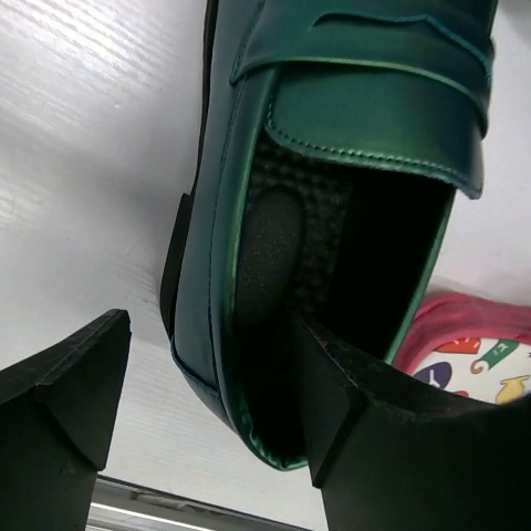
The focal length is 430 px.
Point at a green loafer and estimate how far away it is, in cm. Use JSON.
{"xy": [345, 110], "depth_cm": 12.8}
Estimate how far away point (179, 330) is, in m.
0.17
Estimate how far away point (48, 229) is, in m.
0.20
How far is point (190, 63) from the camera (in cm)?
19.1
